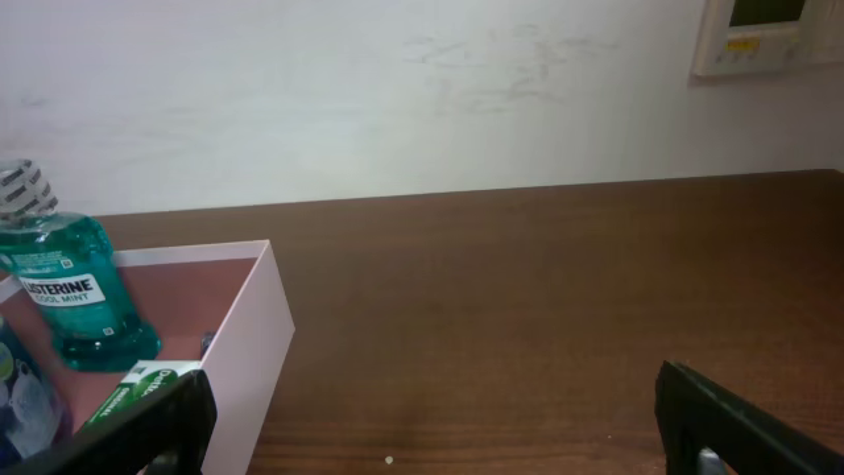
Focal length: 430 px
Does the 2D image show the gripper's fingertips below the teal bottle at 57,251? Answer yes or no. Yes.
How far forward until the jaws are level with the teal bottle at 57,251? 18.6 cm.
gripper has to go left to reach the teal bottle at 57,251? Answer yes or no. Yes.
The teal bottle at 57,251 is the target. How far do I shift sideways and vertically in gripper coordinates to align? 24.9 cm left, 5.9 cm down.
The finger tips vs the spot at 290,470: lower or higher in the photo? Higher.
